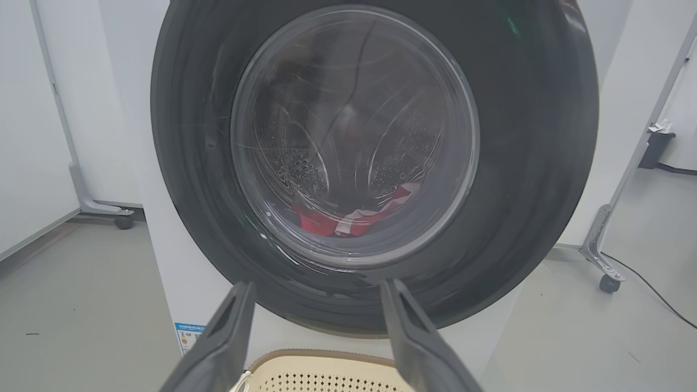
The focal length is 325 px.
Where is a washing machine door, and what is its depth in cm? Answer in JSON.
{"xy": [353, 133], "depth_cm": 41.4}
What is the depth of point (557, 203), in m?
0.287
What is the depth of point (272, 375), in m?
0.484
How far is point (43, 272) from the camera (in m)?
0.865
